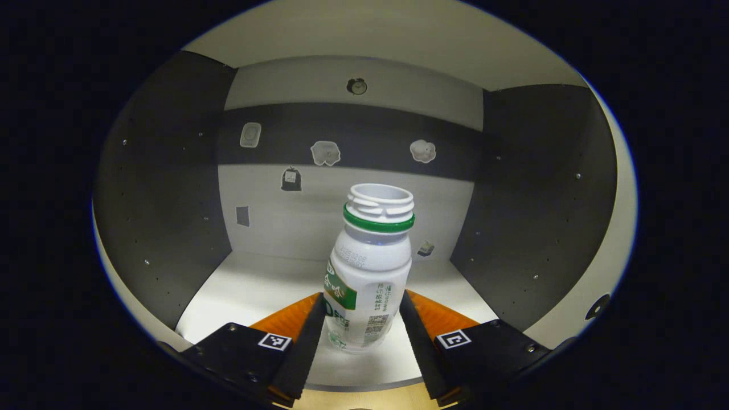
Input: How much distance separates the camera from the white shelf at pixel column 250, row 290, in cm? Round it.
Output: 23 cm
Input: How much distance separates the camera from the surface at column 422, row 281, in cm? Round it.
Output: 31 cm
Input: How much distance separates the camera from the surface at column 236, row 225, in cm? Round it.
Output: 29 cm
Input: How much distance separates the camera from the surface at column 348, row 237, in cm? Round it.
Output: 9 cm
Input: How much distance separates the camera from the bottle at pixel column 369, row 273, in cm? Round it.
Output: 8 cm
